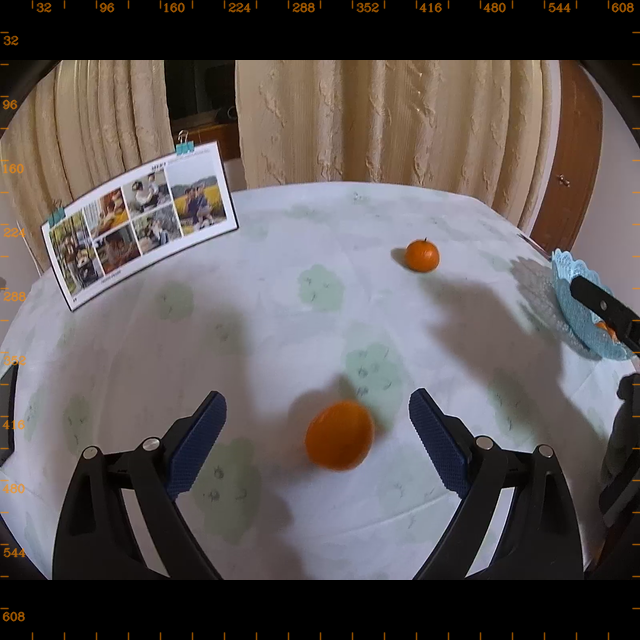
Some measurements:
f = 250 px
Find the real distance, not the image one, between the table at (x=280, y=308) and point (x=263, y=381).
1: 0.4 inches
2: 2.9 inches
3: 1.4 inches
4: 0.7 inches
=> 2
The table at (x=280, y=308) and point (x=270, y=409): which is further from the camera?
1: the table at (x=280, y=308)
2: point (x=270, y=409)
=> 1
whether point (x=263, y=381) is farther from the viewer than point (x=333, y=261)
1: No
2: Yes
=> 1
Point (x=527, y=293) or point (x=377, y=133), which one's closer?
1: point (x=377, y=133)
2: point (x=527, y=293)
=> 2
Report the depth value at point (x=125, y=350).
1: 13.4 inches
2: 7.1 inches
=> 2
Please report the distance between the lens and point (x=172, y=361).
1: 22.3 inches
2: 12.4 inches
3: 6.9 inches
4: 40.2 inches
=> 3
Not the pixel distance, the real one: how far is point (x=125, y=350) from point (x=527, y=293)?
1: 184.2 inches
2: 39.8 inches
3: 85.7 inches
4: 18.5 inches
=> 4
